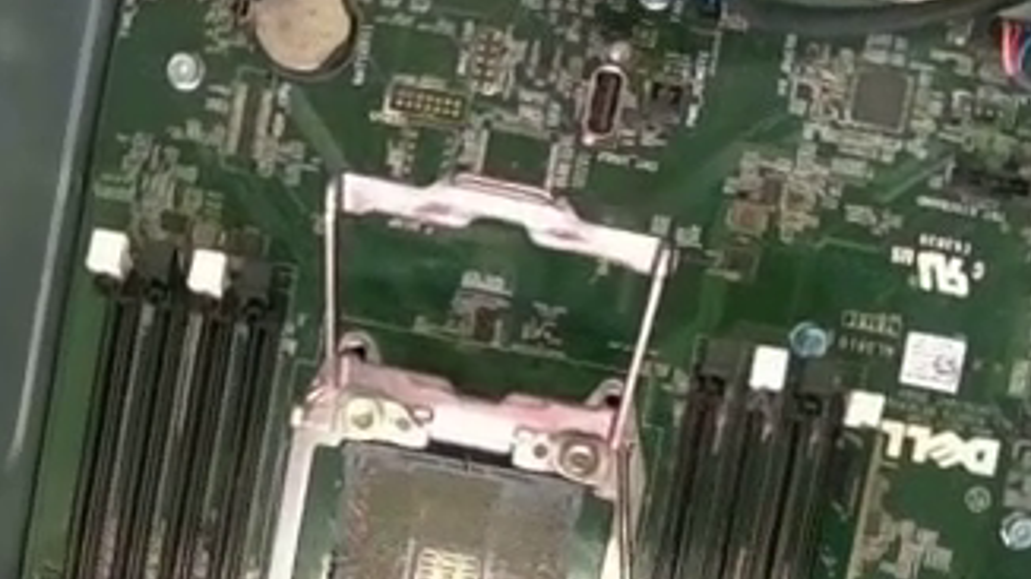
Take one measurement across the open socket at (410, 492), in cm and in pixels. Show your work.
Physical span ≈ 7.5 cm
Edges: (282, 471), (628, 528)
Span in the image = √((628 − 282)² + (528 − 471)²) = 351 px
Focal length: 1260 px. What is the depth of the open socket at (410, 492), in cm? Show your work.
Distance from the camera = focal length × physical span / span in the image = 1260 × 7.5 / 351 = 26.9 cm
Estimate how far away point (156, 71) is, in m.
0.266
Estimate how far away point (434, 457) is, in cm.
26.7
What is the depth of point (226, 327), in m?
0.265
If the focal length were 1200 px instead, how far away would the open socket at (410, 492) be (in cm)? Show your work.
Distance from the camera = focal length × physical span / span in the image = 1200 × 7.5 / 351 = 25.6 cm
